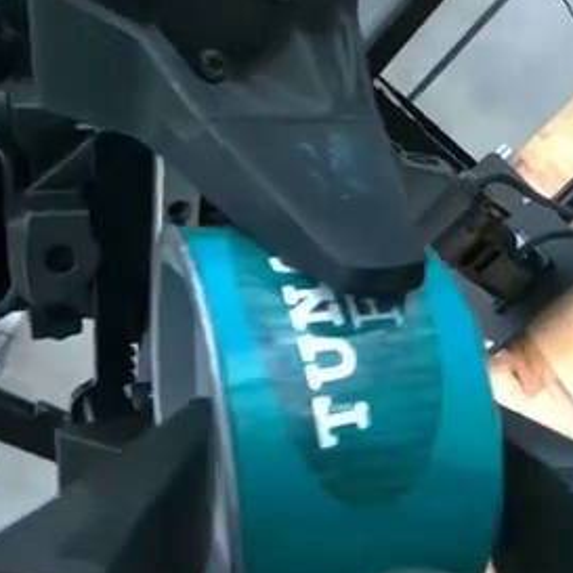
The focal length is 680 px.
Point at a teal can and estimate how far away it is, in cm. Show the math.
Pixel: (343, 378)
Edge pixels: (222, 447), (489, 389)
Apparent size = sqrt((489 - 222)**2 + (447 - 389)**2) = 273 px
Physical size ~ 3.4 cm
Depth = focal length * physical size / apparent size = 680 * 3.4 / 273 = 8.5 cm
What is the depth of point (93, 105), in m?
0.118
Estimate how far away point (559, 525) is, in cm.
7.7
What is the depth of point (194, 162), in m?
0.107
